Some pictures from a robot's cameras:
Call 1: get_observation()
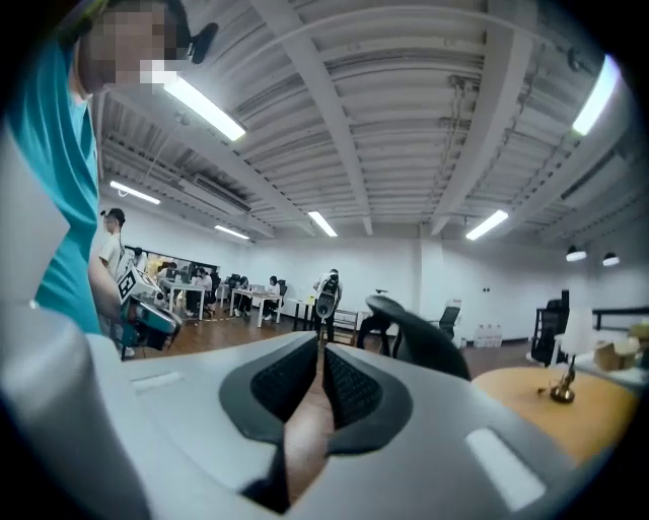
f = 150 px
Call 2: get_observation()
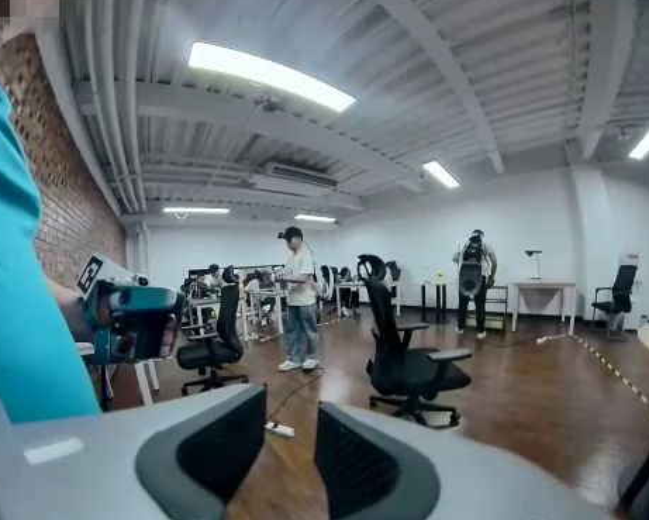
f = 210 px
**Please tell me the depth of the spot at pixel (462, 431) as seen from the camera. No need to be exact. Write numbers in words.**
ninety-eight centimetres

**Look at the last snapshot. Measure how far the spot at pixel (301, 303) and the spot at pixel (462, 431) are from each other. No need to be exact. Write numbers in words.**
one hundred seventy-one centimetres

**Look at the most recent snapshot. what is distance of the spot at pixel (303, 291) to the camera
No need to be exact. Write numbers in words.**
two hundred sixteen centimetres

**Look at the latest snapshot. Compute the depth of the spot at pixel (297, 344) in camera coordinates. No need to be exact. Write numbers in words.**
two hundred twenty centimetres

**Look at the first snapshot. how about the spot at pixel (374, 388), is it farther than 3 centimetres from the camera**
yes

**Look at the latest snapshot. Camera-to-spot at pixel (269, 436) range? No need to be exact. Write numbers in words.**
one hundred four centimetres

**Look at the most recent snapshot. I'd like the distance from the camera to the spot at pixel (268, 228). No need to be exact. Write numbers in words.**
five hundred seven centimetres

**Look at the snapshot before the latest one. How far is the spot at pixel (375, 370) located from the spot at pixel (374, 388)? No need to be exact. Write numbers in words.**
one centimetre

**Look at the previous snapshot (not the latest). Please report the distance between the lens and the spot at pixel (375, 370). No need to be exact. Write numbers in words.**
six centimetres

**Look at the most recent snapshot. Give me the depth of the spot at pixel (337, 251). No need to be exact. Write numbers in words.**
five hundred forty-one centimetres

